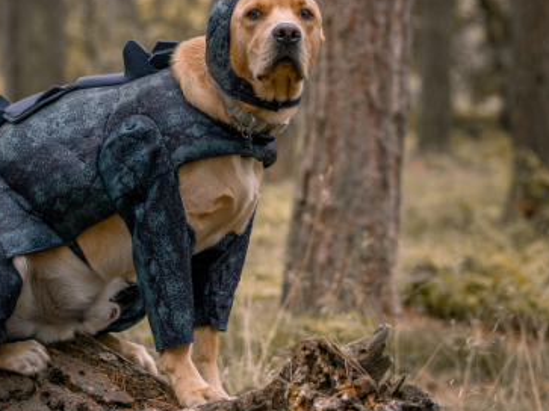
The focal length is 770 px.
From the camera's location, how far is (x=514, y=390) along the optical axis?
11.6 feet

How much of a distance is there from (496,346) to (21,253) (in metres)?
3.02

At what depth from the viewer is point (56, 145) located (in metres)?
2.36

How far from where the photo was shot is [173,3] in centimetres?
2288

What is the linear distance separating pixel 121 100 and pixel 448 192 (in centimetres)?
912

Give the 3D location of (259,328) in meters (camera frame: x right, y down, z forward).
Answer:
(-0.08, 0.63, 3.98)

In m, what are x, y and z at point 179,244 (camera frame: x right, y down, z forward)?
(-0.29, 0.12, 2.29)

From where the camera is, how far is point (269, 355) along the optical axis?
3.84 metres

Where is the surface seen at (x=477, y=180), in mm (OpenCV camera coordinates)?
(3242, -407, 12859)

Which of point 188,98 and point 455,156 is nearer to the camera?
point 188,98

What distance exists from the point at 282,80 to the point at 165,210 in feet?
1.70

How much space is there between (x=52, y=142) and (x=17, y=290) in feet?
1.56

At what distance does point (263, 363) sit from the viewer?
367cm

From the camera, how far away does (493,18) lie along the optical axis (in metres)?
22.9

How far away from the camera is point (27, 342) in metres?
2.47

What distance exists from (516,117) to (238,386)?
6.36 m

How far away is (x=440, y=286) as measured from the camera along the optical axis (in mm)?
5338

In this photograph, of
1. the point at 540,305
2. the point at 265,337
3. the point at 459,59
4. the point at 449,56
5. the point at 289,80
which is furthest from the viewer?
the point at 459,59

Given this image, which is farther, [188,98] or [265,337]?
[265,337]

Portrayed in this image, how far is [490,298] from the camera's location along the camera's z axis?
5055 millimetres

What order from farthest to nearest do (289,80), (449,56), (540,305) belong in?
(449,56) > (540,305) > (289,80)

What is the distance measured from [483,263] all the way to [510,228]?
7.00ft

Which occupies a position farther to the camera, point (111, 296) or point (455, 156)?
point (455, 156)
